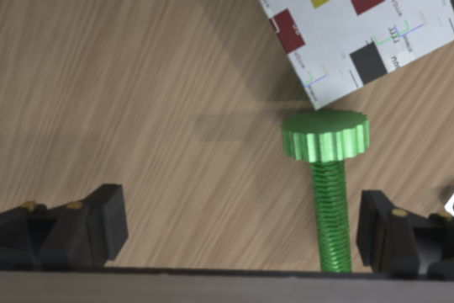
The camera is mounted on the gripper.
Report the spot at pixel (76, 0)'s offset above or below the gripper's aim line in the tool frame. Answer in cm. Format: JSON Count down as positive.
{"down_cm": -7.8}

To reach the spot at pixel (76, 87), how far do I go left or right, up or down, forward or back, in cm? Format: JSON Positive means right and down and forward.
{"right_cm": -10.8, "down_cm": -2.9, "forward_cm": 10.2}

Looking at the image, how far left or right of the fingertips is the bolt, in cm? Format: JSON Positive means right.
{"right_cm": 4.4}

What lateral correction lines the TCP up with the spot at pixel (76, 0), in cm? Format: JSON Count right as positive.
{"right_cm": -10.0}

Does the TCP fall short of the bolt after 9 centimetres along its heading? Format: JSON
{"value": false}

